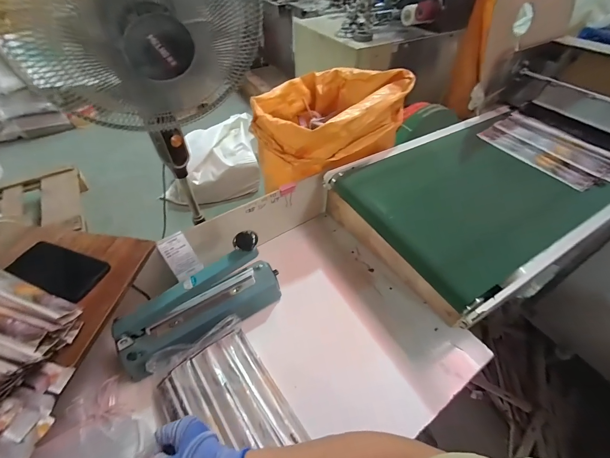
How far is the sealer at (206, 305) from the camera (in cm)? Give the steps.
Edge pixels: (118, 356), (267, 263)
Real size ≈ 32.0 cm
Size in pixels = √((267 − 118)² + (356 − 263)²) = 176 px
Focal length ≈ 290 px
Depth = focal length × real size ÷ size in pixels = 290 × 32.0 ÷ 176 = 52.7 cm
